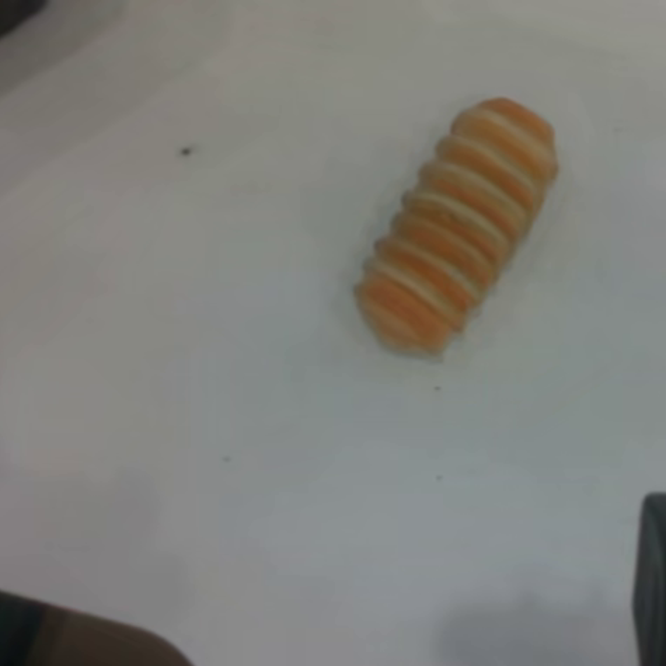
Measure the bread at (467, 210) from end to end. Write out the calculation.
Real size ≈ 14.3 cm
Edges: (383, 341), (532, 112)
Size in the image = √((532 - 383)² + (341 - 112)²) = 273 px
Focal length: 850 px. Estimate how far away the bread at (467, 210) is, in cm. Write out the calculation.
Distance = focal length · real size / size in the image = 850 · 14.3 / 273 = 44.5 cm
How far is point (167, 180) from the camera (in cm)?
46.4
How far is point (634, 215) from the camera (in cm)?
46.9
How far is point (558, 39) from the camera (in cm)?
49.9
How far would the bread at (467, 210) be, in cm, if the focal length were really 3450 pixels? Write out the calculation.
Distance = focal length · real size / size in the image = 3450 · 14.3 / 273 = 180.7 cm
